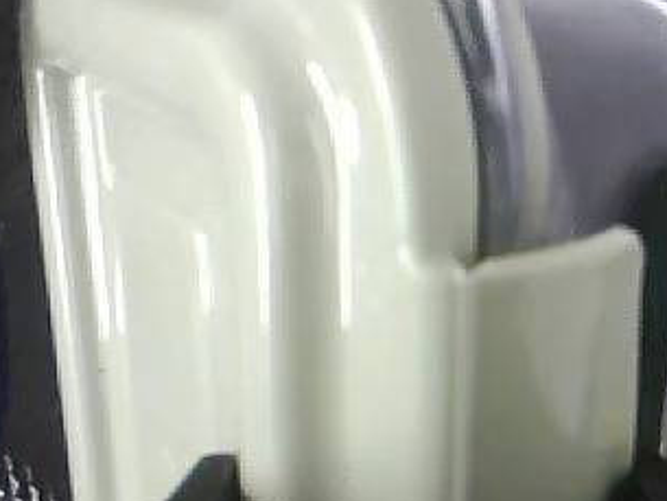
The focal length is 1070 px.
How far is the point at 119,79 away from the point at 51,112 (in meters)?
0.025

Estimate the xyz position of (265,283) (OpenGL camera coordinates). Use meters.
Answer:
(-0.006, -0.003, -0.094)

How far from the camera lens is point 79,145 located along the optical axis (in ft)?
0.465

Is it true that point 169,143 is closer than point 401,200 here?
No

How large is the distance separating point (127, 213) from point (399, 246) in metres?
0.055

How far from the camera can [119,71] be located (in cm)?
12.0

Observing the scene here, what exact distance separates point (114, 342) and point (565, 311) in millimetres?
74

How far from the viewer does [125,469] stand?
14.9 centimetres

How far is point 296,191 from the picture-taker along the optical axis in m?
0.090

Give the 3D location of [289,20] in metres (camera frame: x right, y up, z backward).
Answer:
(-0.004, 0.019, -0.091)

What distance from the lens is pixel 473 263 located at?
0.275 feet

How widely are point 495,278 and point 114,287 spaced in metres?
0.069

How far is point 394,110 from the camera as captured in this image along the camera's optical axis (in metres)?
0.082

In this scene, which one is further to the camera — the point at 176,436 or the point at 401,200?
the point at 176,436

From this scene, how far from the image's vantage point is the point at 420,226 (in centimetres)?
8.3

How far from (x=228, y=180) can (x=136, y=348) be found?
45mm

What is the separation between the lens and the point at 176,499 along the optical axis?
107 millimetres

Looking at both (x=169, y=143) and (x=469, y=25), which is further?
(x=169, y=143)

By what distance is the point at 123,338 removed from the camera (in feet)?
0.461

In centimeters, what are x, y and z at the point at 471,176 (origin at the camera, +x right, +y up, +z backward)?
(1.1, 0.6, -8.3)

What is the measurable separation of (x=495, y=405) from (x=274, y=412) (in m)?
0.021
